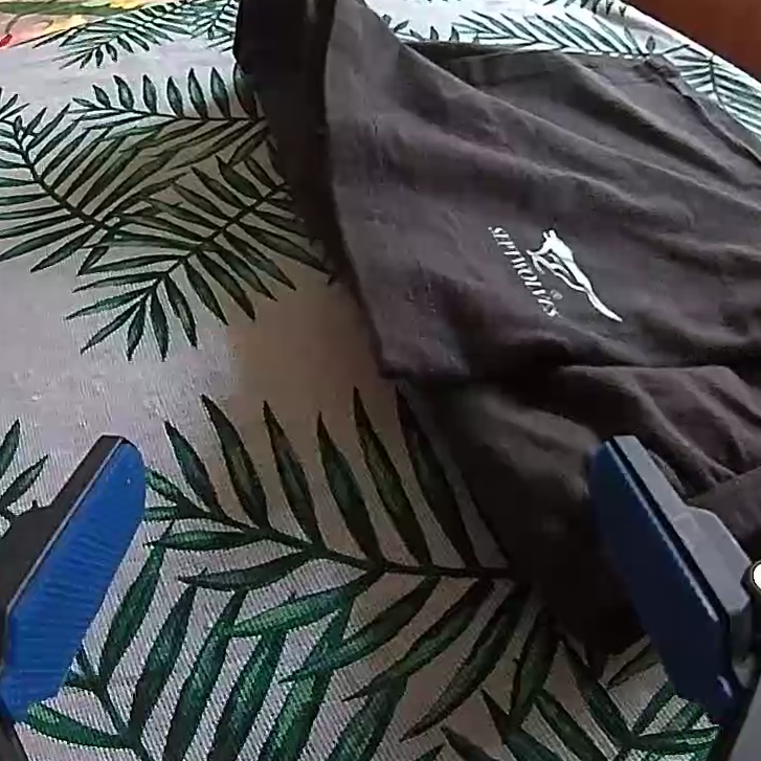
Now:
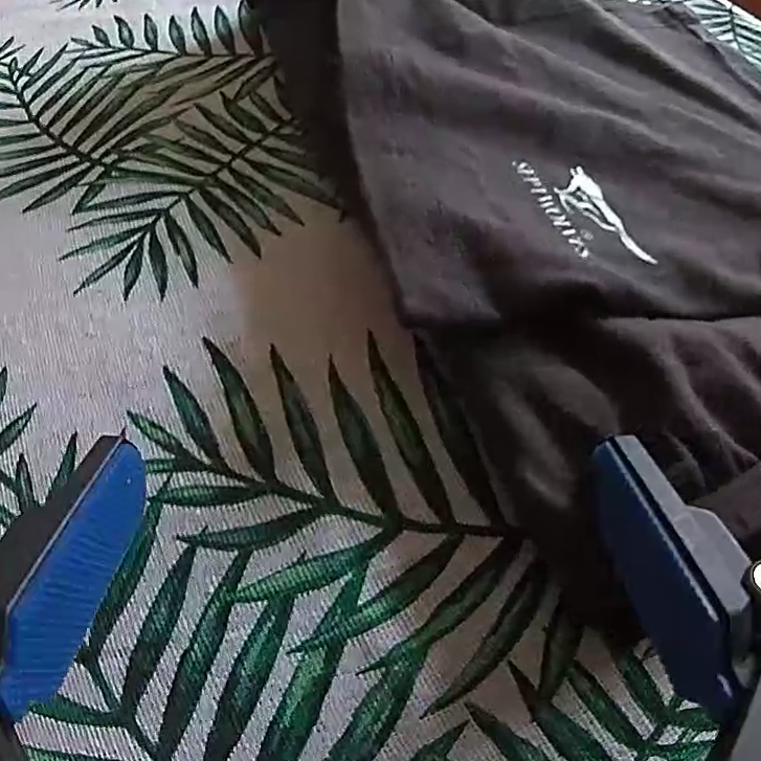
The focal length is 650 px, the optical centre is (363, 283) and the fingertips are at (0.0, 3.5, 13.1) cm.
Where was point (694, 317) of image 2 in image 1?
[658, 365]
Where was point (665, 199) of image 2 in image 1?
[634, 257]
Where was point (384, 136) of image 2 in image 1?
[368, 205]
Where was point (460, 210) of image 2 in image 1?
[439, 271]
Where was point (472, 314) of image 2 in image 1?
[448, 370]
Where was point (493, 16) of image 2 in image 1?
[476, 77]
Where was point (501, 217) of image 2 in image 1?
[478, 278]
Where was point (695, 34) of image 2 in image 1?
[674, 87]
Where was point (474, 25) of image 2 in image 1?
[456, 89]
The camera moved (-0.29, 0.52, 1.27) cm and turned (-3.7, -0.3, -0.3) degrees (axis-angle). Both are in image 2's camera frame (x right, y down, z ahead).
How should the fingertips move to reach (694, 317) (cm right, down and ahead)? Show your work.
Same point in image 1: (658, 365)
Lens distortion: too large to triangulate
Depth ~ 14.4 cm
Right of the camera ~ 8.1 cm
Down from the camera ~ 0.8 cm
From the fingertips = (right, down, depth) - fingertips = (8.1, 0.8, 14.4) - (0.0, 3.5, 13.1) = (8.1, -2.7, 1.3) cm
Would the fingertips close on that exact spot? no
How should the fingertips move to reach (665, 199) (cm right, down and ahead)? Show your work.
Same point in image 1: (634, 257)
Lens distortion: too large to triangulate
Depth ~ 17.2 cm
Right of the camera ~ 8.7 cm
Down from the camera ~ -2.4 cm
From the fingertips = (right, down, depth) - fingertips = (8.7, -2.4, 17.2) - (0.0, 3.5, 13.1) = (8.7, -5.9, 4.1) cm
Would the fingertips close on that exact spot? no
